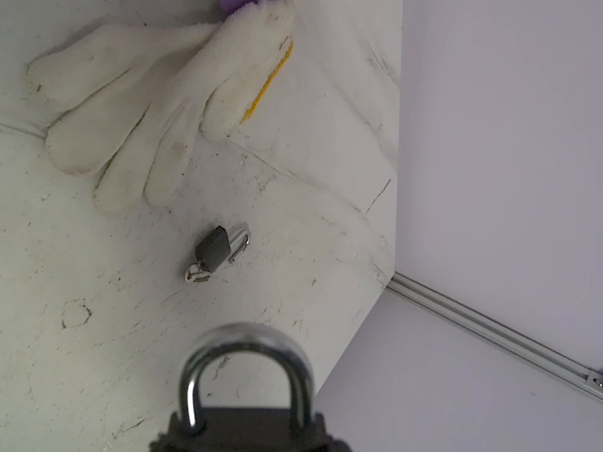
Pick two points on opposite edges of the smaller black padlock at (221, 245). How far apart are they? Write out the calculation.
Actual size ≈ 7.4 cm
Opposite edges: (186, 279), (245, 224)
Apparent size = √((245 − 186)² + (279 − 224)²) = 81 px
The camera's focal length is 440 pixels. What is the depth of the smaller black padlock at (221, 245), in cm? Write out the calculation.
Depth = focal length × actual size / apparent size = 440 × 7.4 / 81 = 40.2 cm
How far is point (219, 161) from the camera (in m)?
0.344
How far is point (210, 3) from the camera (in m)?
0.280
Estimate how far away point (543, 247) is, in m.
0.619
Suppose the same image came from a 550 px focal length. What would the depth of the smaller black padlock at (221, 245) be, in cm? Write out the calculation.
Depth = focal length × actual size / apparent size = 550 × 7.4 / 81 = 50.2 cm
